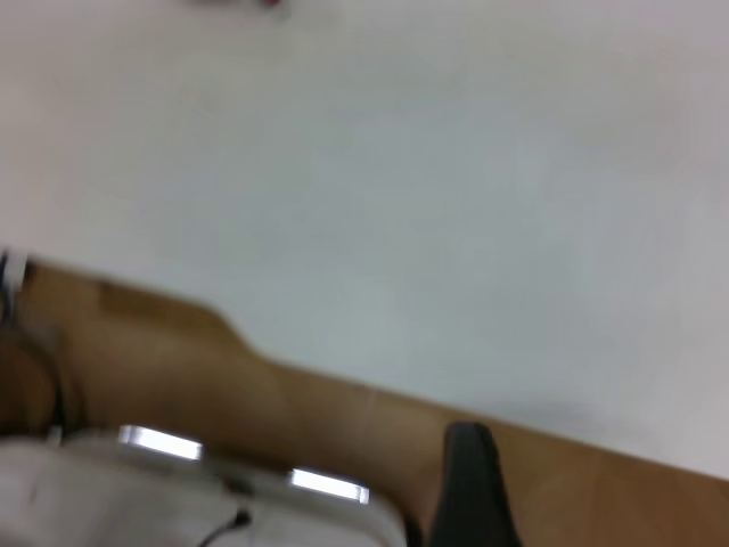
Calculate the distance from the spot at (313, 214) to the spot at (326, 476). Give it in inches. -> 7.1 inches.
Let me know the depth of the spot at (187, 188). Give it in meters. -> 0.500 meters.
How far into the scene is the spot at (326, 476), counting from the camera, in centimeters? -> 46.4 centimeters.
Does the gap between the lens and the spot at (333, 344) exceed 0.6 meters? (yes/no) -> No.
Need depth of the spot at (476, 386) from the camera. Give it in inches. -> 18.3 inches.
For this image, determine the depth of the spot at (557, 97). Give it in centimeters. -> 48.8 centimeters.
